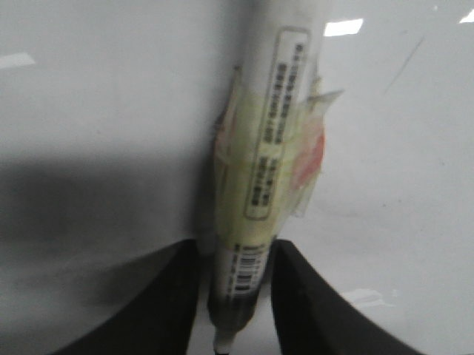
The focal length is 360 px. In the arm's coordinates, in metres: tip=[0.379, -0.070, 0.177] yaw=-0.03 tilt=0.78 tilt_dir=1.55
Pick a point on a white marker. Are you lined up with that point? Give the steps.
White marker: at (271, 154)
Where the gripper would land if lowered straight down: (236, 266)
Gap right in the picture ≈ 0.006 m
Gap up in the picture ≈ 0.018 m
Picture right, in the arm's axes = (cos(yaw), sin(yaw)) = (cos(-0.03), sin(-0.03)) = (1.000, -0.030)
Picture up, in the arm's axes = (-sin(yaw), cos(yaw)) = (0.030, 1.000)
Move = gap right × picture right + gap up × picture up = 0.006 × (1.000, -0.030) + 0.018 × (0.030, 1.000) = (0.007, 0.018) m
Goal = tip + move = (0.379, -0.070) + (0.007, 0.018) = (0.386, -0.052) m
Length of the move = √(0.007² + 0.018²) = 0.019 m
Lined up (within 0.02 m)? 0.019 < 0.02, so yes
